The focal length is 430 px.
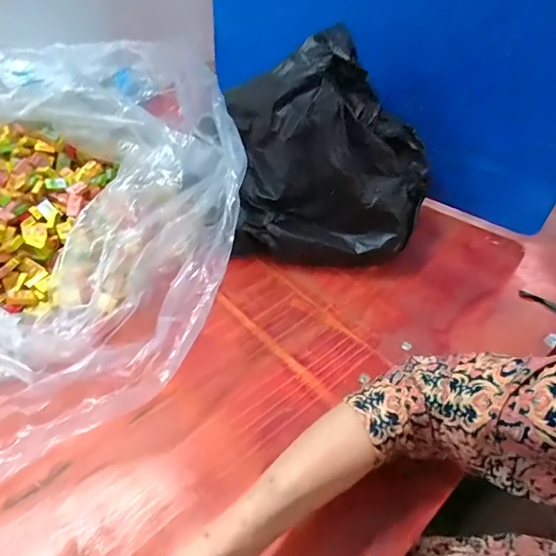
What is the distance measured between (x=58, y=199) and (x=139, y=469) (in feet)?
1.196

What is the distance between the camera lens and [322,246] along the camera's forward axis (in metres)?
0.527

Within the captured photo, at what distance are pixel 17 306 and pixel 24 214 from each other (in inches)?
5.24

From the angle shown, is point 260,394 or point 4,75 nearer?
point 260,394

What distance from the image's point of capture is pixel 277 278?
1.786 feet

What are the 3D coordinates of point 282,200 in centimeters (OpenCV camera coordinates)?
(0.5, -9.4, 52.6)

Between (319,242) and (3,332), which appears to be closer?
(3,332)

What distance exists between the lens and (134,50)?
69.5cm

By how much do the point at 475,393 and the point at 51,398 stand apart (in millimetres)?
345

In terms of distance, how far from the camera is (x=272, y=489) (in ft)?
0.877

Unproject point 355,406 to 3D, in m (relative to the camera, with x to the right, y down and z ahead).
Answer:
(0.056, 0.093, 0.314)

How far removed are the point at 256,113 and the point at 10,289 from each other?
1.123 feet

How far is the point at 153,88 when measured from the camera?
639 mm

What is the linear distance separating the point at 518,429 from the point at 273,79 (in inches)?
16.49

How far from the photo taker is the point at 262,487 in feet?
0.884

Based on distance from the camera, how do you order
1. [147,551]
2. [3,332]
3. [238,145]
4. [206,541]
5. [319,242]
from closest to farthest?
[206,541] < [147,551] < [3,332] < [238,145] < [319,242]

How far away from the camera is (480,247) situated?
2.038 feet

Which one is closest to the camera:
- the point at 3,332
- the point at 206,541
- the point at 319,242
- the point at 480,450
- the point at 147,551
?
the point at 206,541

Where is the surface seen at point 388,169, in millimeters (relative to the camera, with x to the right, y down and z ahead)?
(129, -126, 504)

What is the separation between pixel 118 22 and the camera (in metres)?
0.803

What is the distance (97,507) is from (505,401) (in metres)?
0.311

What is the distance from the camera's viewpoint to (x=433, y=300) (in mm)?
535

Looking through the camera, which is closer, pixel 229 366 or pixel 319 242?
pixel 229 366
